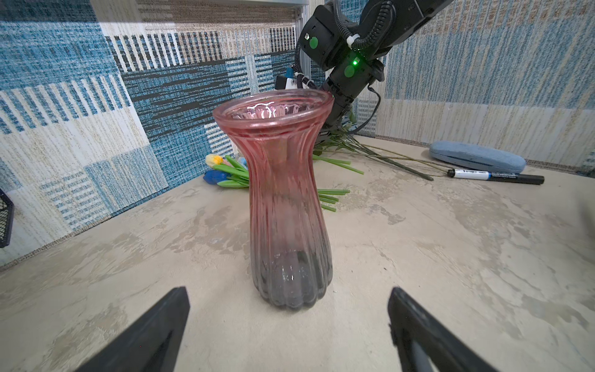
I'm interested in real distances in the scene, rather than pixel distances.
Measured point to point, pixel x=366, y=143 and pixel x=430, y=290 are 450 mm apart.
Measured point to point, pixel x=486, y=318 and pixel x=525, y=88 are 486 mm apart.
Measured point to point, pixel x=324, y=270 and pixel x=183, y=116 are 504 mm apart.
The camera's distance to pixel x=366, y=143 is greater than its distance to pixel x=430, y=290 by 382 mm.
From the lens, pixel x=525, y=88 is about 439 mm away.
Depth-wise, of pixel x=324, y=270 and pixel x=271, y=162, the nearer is pixel x=271, y=162.
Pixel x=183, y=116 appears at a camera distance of 543 mm.
